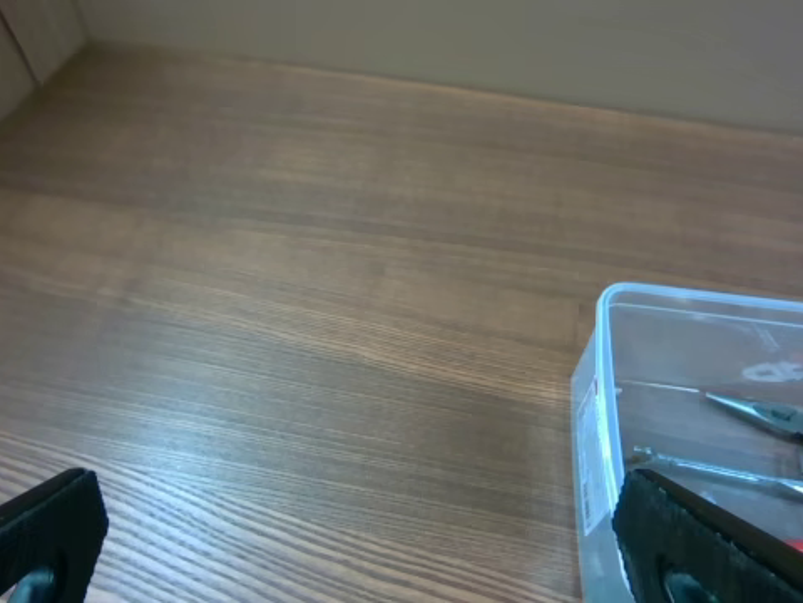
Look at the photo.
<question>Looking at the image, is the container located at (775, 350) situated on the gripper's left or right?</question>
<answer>right</answer>
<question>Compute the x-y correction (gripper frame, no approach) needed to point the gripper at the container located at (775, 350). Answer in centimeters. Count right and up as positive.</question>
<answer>(27.2, -11.3)</answer>
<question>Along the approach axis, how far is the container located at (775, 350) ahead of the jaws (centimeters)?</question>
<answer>23.6</answer>
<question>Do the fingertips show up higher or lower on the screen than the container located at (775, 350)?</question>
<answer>lower</answer>
